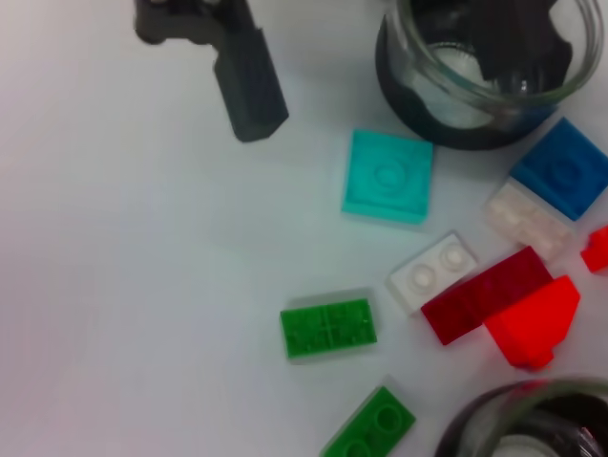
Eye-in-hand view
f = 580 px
Depth estimate for pixel [15, 414], please.
A. 12.8 cm B. 6.1 cm C. 8.8 cm D. 18.5 cm
D.
What distance is pixel [534, 129] from the camera at?
A. 11.9 cm B. 23.2 cm C. 45.1 cm D. 87.6 cm
B.
If I'm looking through this camera, how far away is pixel [433, 205]?
A. 5.4 cm B. 45.9 cm C. 22.5 cm D. 11.1 cm
C.
Camera distance of pixel [495, 173]?
A. 49.2 cm B. 33.8 cm C. 71.6 cm D. 23.3 cm
D.
Please report the distance between the lens and pixel [573, 56].
A. 4.7 cm B. 46.7 cm C. 21.7 cm D. 10.1 cm
C.
